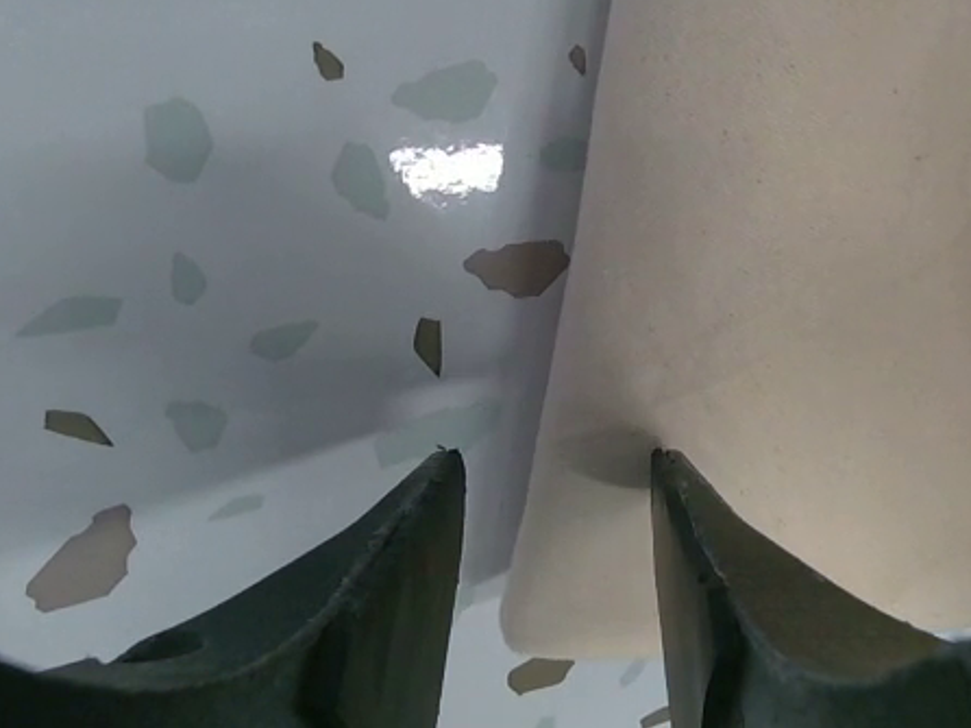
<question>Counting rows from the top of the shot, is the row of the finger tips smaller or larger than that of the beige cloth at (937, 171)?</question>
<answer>larger</answer>
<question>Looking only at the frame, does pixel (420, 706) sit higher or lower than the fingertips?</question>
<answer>lower</answer>
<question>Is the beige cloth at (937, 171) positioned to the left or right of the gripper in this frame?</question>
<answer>right</answer>
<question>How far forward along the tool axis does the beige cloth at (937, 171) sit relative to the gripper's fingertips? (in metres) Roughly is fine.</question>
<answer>0.07 metres</answer>
